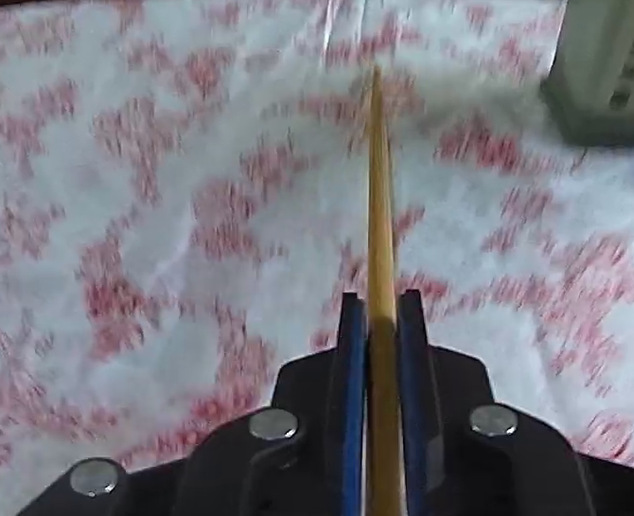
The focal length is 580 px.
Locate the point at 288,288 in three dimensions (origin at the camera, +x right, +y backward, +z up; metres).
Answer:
(-0.010, -0.203, -0.011)

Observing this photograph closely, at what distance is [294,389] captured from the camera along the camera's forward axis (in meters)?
0.098

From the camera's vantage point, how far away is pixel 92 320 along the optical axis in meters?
0.197

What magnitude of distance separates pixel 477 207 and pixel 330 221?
0.190 feet

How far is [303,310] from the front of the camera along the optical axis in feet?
0.650

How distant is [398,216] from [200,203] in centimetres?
7.8

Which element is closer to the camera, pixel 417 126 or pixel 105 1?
pixel 417 126

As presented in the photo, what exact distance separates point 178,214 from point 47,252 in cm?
5.6

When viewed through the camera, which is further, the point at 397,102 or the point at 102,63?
the point at 102,63

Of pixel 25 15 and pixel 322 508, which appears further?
pixel 25 15

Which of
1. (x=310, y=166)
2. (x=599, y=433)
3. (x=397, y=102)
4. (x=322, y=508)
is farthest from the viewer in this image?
(x=397, y=102)

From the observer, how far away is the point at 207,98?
26.8cm

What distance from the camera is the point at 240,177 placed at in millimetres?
236

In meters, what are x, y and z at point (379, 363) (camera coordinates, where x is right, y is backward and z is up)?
(0.012, -0.114, -0.021)

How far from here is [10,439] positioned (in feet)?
0.553

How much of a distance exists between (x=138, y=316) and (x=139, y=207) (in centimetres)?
5.2

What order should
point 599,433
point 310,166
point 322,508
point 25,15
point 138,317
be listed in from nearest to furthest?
1. point 322,508
2. point 599,433
3. point 138,317
4. point 310,166
5. point 25,15

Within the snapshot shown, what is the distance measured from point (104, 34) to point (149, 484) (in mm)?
298

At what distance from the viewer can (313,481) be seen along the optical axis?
0.078 metres

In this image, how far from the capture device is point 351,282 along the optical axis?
8.03 inches

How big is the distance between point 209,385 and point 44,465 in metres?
0.062

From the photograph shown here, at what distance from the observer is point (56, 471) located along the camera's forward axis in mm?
163

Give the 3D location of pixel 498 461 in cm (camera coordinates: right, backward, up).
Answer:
(2.5, -7.7, -3.0)
